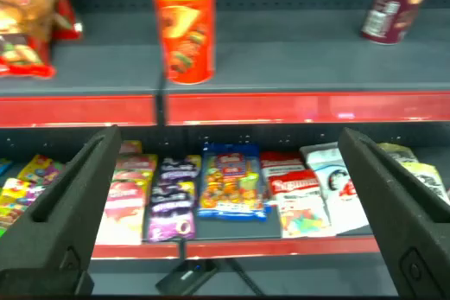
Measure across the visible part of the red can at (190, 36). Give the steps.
Real size: about 6.6 cm
Endpoints: (160, 36), (214, 36)
Apparent size = 214 - 160 = 54 px
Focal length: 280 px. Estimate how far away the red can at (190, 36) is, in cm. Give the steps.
Distance = focal length * real size / apparent size = 280 * 6.6 / 54 = 34.2 cm
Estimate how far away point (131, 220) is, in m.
0.670
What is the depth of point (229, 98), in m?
0.360
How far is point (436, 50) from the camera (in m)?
0.445
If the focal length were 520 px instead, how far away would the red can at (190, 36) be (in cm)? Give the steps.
Distance = focal length * real size / apparent size = 520 * 6.6 / 54 = 63.6 cm
